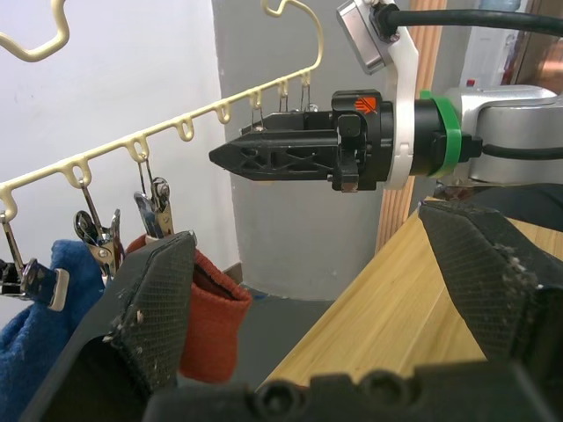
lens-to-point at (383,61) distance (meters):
0.192
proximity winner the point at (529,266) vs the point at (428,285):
point at (529,266)
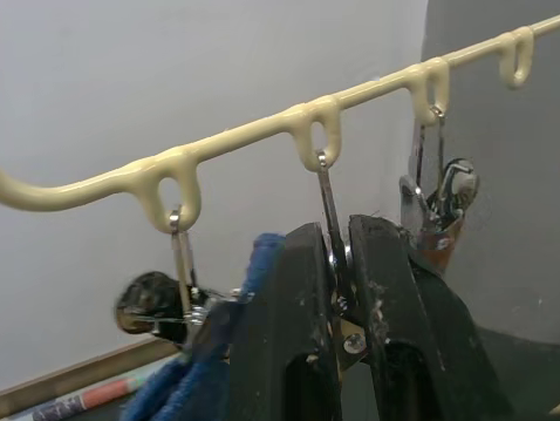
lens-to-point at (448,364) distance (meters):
0.062
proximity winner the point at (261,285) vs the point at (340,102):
point at (261,285)
